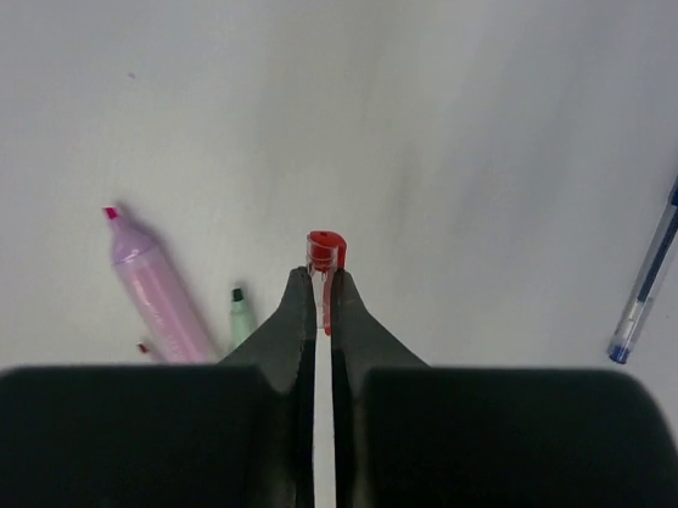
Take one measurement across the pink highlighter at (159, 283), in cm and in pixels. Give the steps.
Physical size ≈ 2.3 cm
Endpoints: (132, 298), (176, 275)
Apparent size = √((176 − 132)² + (298 − 275)²) = 50 px
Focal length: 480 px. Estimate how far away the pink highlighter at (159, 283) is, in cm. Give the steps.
Distance = focal length × physical size ÷ apparent size = 480 × 2.3 ÷ 50 = 22.1 cm
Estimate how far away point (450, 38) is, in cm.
21.2
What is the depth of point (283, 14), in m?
0.21
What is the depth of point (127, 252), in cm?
22.5
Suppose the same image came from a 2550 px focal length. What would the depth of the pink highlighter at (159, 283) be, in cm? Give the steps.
Distance = focal length × physical size ÷ apparent size = 2550 × 2.3 ÷ 50 = 117.3 cm
